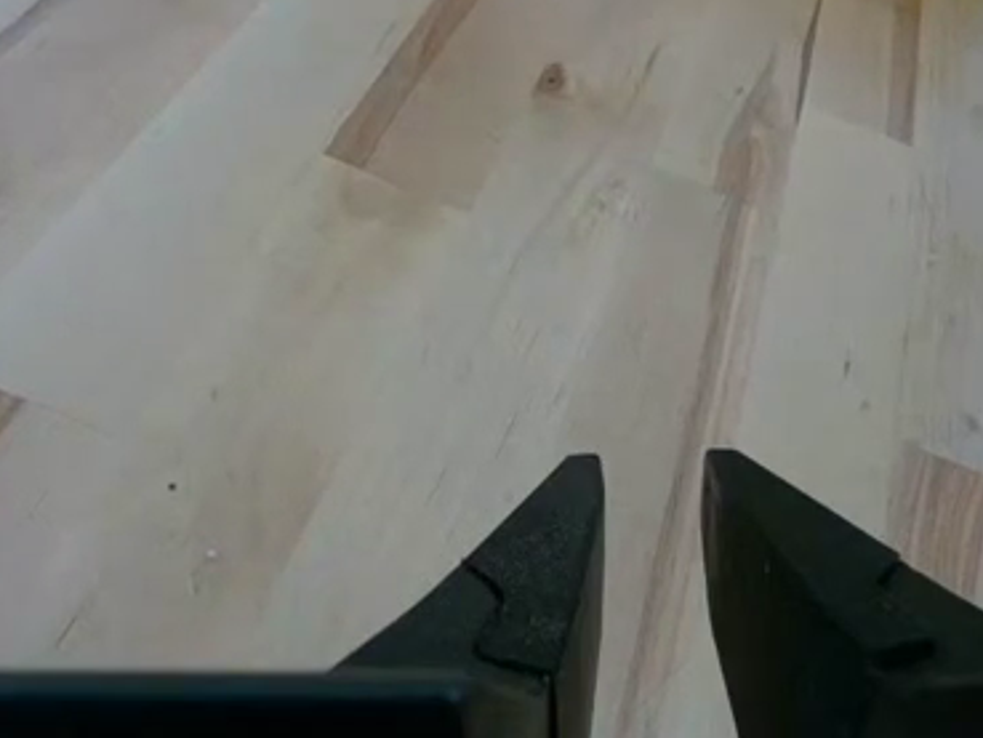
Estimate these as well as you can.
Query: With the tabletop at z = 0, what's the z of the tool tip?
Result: The tips are 3.4 in up.
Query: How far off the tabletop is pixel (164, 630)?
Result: Its height is 0.0 in.
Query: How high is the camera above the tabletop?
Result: It's 7.2 in up.
